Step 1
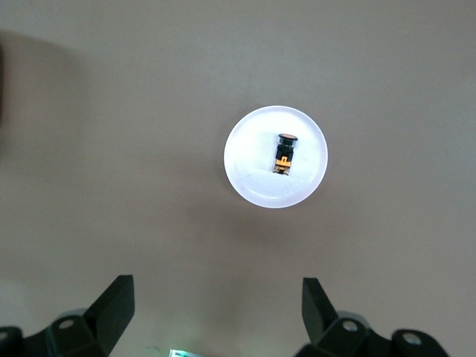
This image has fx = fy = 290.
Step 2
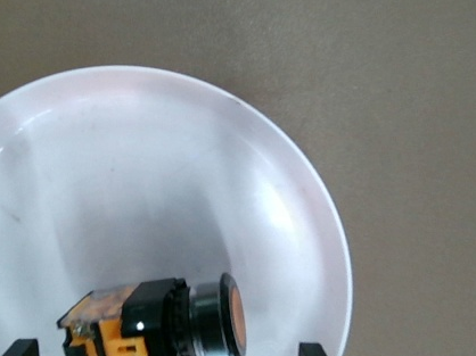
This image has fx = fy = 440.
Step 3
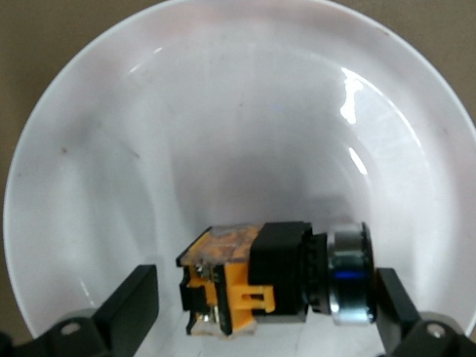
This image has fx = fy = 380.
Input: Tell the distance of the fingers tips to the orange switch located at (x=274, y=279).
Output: The orange switch located at (x=274, y=279) is 4.2 centimetres away.
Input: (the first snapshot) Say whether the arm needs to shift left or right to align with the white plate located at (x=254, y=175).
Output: Pretty sure it's right.
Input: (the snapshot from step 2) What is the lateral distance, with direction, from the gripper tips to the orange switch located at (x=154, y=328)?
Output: Estimate: 0.6 centimetres to the left.
